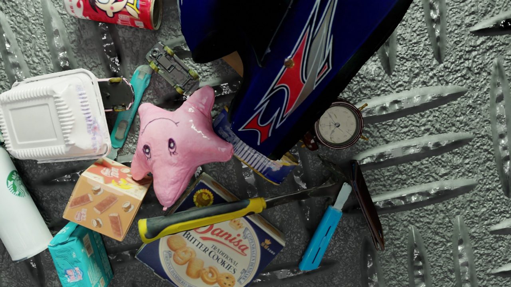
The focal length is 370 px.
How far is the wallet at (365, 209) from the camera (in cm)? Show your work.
Opposite edges: (350, 161), (383, 250)
Actual span ≈ 15.1 cm
Apparent span = √((383 − 350)² + (250 − 161)²) = 95 px
Distance = focal length × actual span / apparent span = 370 × 15.1 / 95 = 58.8 cm
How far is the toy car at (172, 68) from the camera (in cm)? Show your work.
Opposite edges: (151, 48), (195, 90)
Actual span ≈ 9.5 cm
Apparent span = √((195 − 151)² + (90 − 48)²) = 61 px
Distance = focal length × actual span / apparent span = 370 × 9.5 / 61 = 57.6 cm
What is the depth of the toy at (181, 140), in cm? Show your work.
Opposite edges: (140, 105), (174, 204)
Actual span ≈ 15.3 cm
Apparent span = √((174 − 140)² + (204 − 105)²) = 105 px
Distance = focal length × actual span / apparent span = 370 × 15.3 / 105 = 53.9 cm
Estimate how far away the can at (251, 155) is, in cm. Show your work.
Opposite edges: (214, 119), (289, 173)
Actual span ≈ 14.5 cm
Apparent span = √((289 − 214)² + (173 − 119)²) = 92 px
Distance = focal length × actual span / apparent span = 370 × 14.5 / 92 = 58.3 cm
